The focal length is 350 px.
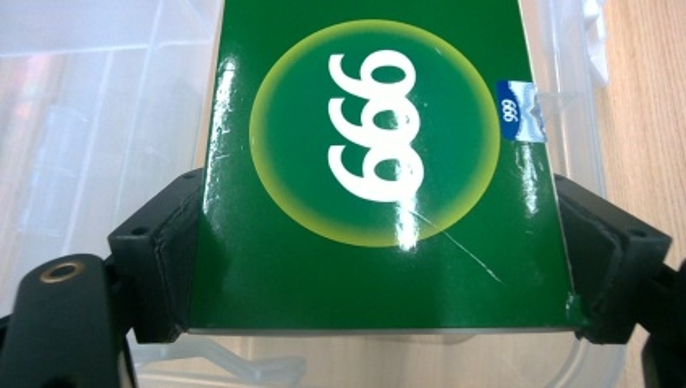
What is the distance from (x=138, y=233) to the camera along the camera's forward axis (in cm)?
6.6

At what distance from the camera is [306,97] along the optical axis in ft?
0.279

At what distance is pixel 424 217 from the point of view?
79 mm

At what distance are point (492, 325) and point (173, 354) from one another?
0.659 ft

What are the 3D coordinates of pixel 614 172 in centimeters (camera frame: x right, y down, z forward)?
(15.5, -1.2, 19.7)

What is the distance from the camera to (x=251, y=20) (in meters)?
0.090

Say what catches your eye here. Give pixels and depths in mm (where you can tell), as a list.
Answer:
- green box [381, 170]: 81 mm
- clear plastic bin [97, 122]

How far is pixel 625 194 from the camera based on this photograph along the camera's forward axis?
0.193 meters

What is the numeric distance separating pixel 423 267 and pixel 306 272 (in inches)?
0.99

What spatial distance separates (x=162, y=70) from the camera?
26.0 cm

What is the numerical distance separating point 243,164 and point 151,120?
209 millimetres

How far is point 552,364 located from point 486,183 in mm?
154

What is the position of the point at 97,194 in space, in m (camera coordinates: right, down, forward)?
(-0.170, 0.001, 0.242)

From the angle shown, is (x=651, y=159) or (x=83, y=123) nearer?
(x=651, y=159)

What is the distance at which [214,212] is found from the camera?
0.080 m

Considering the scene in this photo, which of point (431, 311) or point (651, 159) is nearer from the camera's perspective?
point (431, 311)

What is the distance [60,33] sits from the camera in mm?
285
